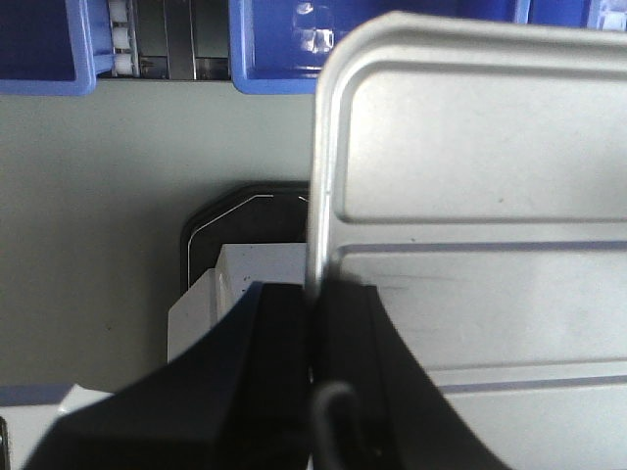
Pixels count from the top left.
Can you tell if the point at (142, 194) is more than 40 centimeters away from the camera? Answer: yes
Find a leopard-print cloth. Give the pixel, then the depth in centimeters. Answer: I can't answer that: there isn't a leopard-print cloth in the photo.
Which lies at the greater depth: the silver tray at pixel (471, 176) or the point at (137, 154)? Reply in plain English. Answer: the point at (137, 154)
